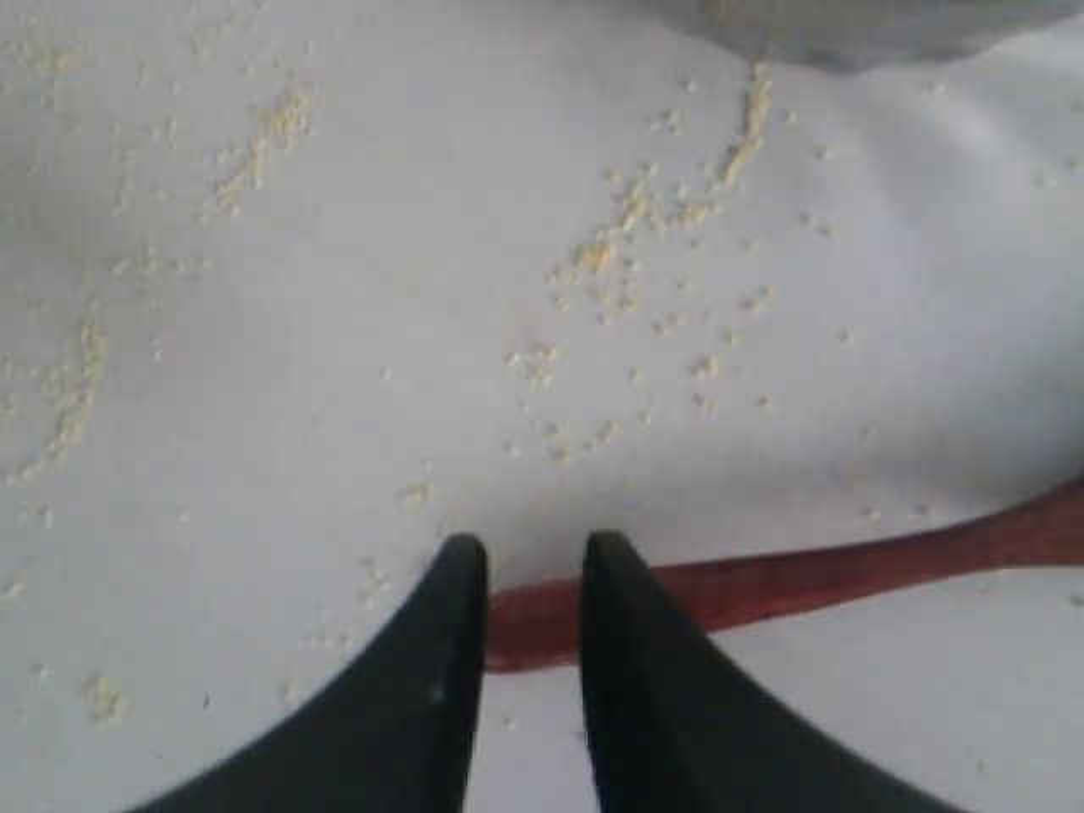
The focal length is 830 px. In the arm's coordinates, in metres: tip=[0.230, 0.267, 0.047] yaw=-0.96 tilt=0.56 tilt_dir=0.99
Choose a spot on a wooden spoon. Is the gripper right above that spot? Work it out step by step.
Wooden spoon: at (724, 593)
Spot straight below the gripper: (589, 566)
Gap right in the image ~ 0.027 m
Gap up in the image ~ -0.005 m
Image right, in the arm's axes = (cos(yaw), sin(yaw)) = (cos(-0.96), sin(-0.96)) = (0.574, -0.819)
Image up, in the arm's axes = (-sin(yaw), cos(yaw)) = (0.819, 0.574)
Move = gap right * image right + gap up * image up = 0.027 * (0.574, -0.819) + (-0.005) * (0.819, 0.574) = (0.011, -0.025) m
New position = tip + move = (0.230, 0.267) + (0.011, -0.025) = (0.241, 0.242) m
Length of the move = sqrt(0.011**2 + (-0.025)**2) = 0.027 m
Lined up (within 0.02 m)? 0.027 >= 0.02, so no
